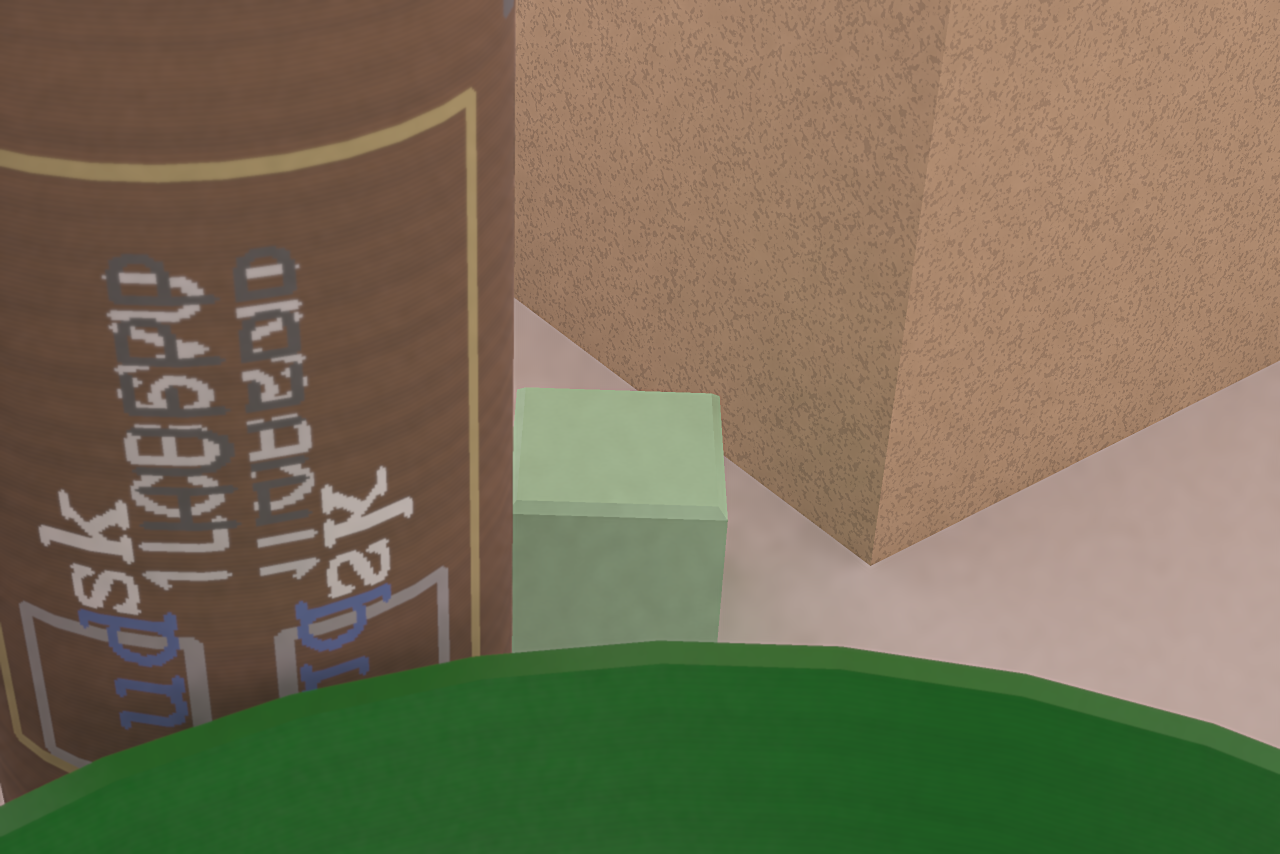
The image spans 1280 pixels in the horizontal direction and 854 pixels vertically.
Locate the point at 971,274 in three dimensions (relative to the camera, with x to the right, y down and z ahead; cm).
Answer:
(4.5, -2.1, 26.1)

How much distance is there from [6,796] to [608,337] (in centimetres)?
14.7

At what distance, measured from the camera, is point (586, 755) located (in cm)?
16.9

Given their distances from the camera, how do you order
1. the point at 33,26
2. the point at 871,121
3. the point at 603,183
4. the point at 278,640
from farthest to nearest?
1. the point at 603,183
2. the point at 871,121
3. the point at 278,640
4. the point at 33,26

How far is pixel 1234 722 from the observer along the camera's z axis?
25.7 centimetres

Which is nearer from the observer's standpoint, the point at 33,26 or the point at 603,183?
the point at 33,26

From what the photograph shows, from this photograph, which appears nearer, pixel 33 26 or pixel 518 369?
pixel 33 26

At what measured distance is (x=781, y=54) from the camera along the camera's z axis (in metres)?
0.259

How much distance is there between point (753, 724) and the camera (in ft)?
0.555

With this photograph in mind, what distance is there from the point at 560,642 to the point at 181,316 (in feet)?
0.393

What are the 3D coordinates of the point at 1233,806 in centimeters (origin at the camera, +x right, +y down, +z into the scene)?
(5.0, 3.2, 16.2)

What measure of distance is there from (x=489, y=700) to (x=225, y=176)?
5.2 cm

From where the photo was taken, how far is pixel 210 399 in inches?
5.87

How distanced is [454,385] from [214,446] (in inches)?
0.85

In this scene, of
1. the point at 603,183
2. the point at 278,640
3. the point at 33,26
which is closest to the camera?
the point at 33,26

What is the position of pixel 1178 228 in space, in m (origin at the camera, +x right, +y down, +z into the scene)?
(0.081, -0.030, 0.289)

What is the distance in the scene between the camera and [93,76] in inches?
5.24

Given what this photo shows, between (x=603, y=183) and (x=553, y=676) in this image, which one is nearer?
(x=553, y=676)

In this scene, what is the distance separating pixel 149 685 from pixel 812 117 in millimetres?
129

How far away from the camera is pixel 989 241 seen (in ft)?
0.852

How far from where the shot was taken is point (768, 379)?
0.937 feet

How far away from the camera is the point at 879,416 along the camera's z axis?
0.268m
